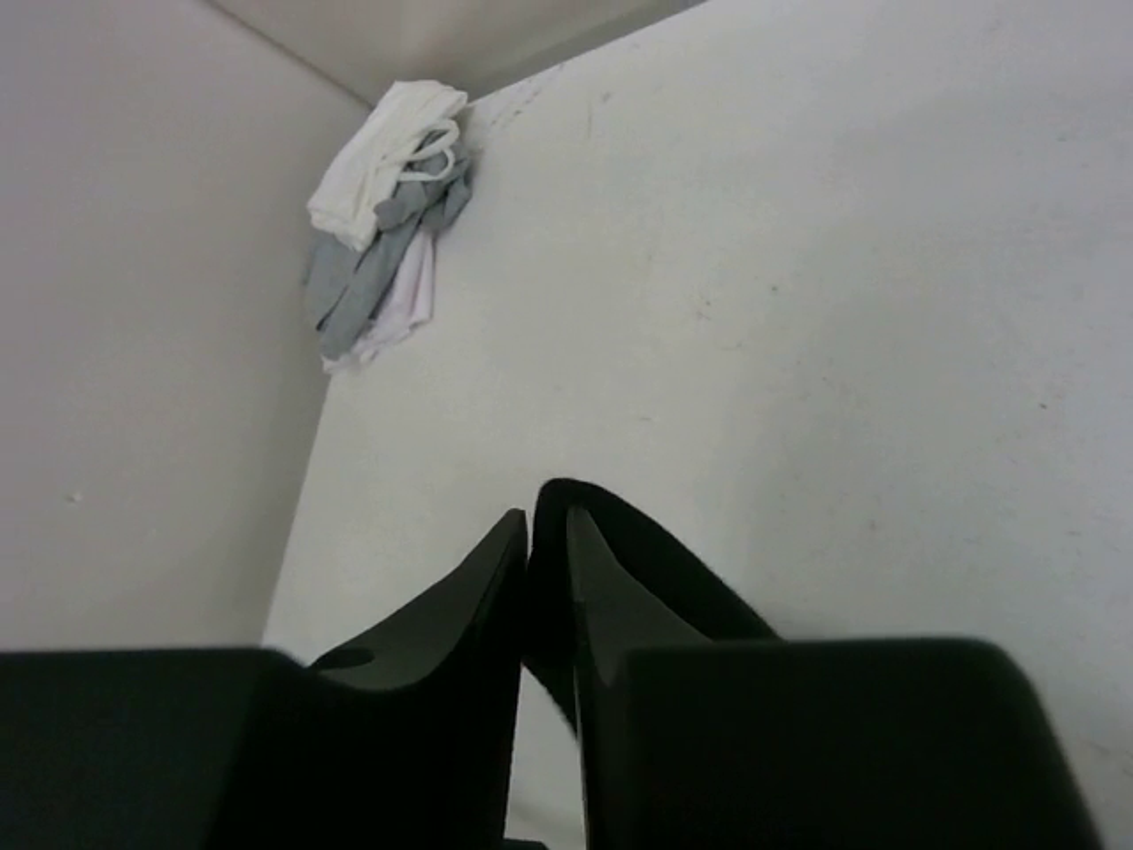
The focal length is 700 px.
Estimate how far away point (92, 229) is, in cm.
59.1
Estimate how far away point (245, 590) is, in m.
0.70
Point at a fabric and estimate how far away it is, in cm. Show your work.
Location: (367, 169)
Endpoints: (336, 236), (452, 88)
Apparent size = √((452 − 336)² + (236 − 88)²) = 188 px
Physical size ≈ 16.0 cm
Distance from the camera = focal length × physical size / apparent size = 700 × 16.0 / 188 = 59.6 cm
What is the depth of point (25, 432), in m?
0.57
